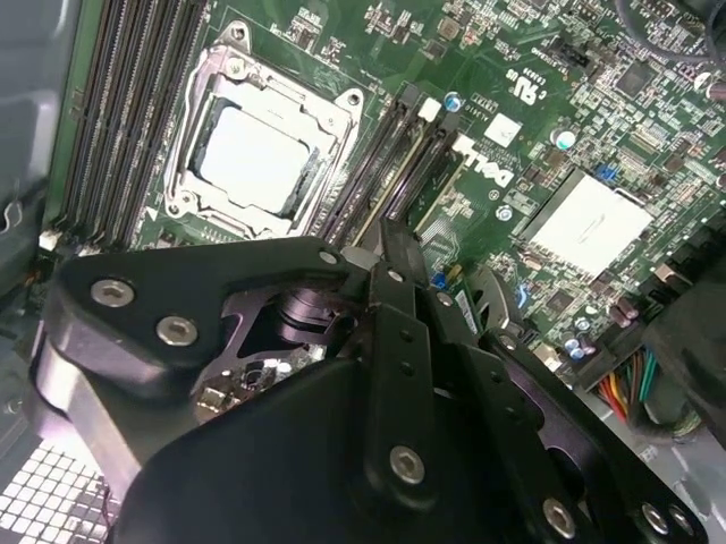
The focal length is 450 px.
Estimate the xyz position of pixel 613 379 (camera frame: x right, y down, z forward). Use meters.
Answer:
(0.140, 0.061, 0.248)

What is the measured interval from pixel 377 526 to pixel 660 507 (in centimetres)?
6.3

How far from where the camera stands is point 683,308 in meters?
0.215

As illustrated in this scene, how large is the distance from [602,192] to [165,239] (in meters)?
0.222

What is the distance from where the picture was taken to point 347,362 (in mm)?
91

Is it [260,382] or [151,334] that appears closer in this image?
[151,334]

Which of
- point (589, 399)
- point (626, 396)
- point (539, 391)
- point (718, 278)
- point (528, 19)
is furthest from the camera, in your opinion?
point (589, 399)

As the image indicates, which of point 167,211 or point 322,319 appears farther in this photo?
point 167,211

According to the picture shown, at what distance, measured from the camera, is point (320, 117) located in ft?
0.664

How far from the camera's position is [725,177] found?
8.38 inches

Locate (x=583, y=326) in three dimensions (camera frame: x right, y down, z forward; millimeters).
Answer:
(129, 34, 260)

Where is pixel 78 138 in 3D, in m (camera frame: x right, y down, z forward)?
(-0.136, -0.062, 0.213)

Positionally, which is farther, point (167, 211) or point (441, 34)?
point (167, 211)

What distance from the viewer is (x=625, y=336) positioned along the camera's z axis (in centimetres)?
24.8

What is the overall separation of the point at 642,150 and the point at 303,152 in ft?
0.521

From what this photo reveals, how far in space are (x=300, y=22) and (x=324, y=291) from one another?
0.131 m

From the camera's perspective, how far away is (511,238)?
0.235 metres

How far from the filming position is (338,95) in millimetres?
201

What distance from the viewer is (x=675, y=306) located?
0.719 ft

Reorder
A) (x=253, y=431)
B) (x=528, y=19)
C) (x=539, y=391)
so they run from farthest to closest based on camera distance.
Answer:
(x=528, y=19), (x=539, y=391), (x=253, y=431)

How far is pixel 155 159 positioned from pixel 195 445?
19.5 centimetres

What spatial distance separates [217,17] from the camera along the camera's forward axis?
187 mm

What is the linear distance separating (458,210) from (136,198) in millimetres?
164
